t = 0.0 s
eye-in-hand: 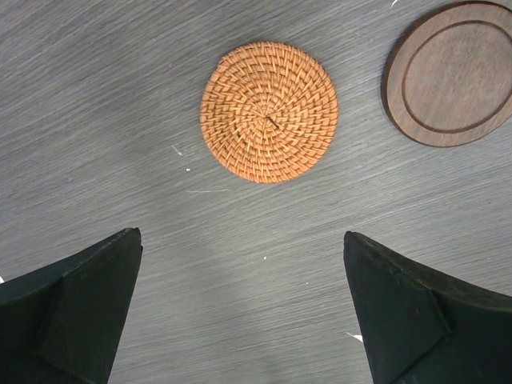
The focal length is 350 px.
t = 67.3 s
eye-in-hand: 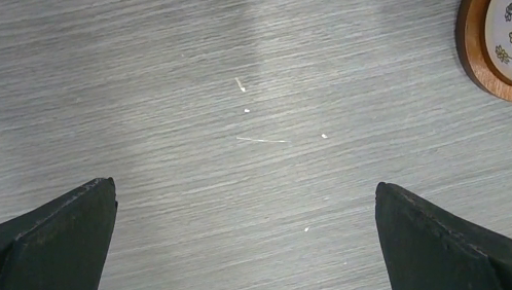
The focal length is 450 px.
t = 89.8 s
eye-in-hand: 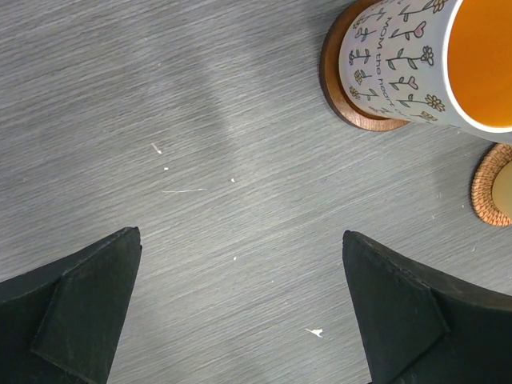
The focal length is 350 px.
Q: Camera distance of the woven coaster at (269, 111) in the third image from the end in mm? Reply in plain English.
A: The camera is separated from the woven coaster at (269, 111) in the third image from the end by 246 mm.
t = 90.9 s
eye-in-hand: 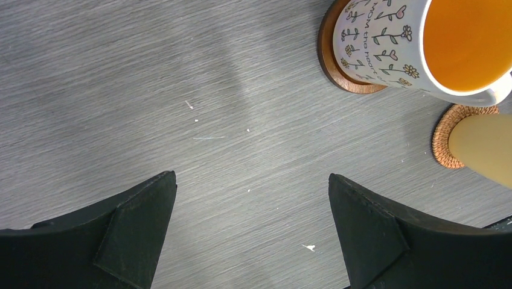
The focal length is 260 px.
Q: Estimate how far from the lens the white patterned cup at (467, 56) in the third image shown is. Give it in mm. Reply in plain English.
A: The white patterned cup at (467, 56) in the third image shown lies at roughly 237 mm from the camera.
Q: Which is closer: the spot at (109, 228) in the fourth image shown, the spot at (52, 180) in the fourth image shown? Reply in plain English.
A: Checking the spot at (109, 228) in the fourth image shown against the spot at (52, 180) in the fourth image shown, the one with less depth is the spot at (109, 228) in the fourth image shown.
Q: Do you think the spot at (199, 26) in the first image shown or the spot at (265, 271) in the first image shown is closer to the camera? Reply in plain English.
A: In the comparison between the spot at (199, 26) in the first image shown and the spot at (265, 271) in the first image shown, the closer to the camera is the spot at (199, 26) in the first image shown.
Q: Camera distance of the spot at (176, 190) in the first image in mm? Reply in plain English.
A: The spot at (176, 190) in the first image lies at roughly 284 mm from the camera.
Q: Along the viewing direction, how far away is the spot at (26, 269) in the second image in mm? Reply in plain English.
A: The depth of the spot at (26, 269) in the second image is 91 mm.
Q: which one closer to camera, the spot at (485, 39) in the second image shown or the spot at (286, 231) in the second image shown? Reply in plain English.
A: Comparing the spot at (485, 39) in the second image shown with the spot at (286, 231) in the second image shown, the nearer to the camera is the spot at (485, 39) in the second image shown.
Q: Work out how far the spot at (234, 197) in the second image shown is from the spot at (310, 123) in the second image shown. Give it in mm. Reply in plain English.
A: The Euclidean distance from the spot at (234, 197) in the second image shown to the spot at (310, 123) in the second image shown measures 73 mm.
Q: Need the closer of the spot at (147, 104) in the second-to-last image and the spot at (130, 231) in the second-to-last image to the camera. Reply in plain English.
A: Out of the spot at (147, 104) in the second-to-last image and the spot at (130, 231) in the second-to-last image, closest to the camera is the spot at (130, 231) in the second-to-last image.
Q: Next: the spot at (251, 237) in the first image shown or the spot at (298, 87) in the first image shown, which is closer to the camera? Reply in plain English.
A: Of the spot at (251, 237) in the first image shown and the spot at (298, 87) in the first image shown, the camera is closer to the spot at (298, 87) in the first image shown.
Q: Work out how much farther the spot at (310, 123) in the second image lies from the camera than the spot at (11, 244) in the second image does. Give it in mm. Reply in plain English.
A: Seen from the camera, the spot at (310, 123) in the second image lies further off than the spot at (11, 244) in the second image by about 212 mm.
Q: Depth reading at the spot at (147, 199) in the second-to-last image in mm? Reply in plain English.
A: From the lens, the spot at (147, 199) in the second-to-last image is about 282 mm away.
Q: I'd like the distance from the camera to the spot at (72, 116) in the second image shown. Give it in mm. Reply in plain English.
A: The z-distance from the camera to the spot at (72, 116) in the second image shown is 277 mm.
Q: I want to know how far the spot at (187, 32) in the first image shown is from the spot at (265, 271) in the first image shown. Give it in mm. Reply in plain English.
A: Measured in 3D, the distance from the spot at (187, 32) in the first image shown to the spot at (265, 271) in the first image shown is 203 mm.
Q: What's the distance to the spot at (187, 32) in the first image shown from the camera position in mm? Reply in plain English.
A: The distance between the lens and the spot at (187, 32) in the first image shown is 232 mm.
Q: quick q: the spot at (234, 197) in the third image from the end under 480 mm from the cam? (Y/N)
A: Y.
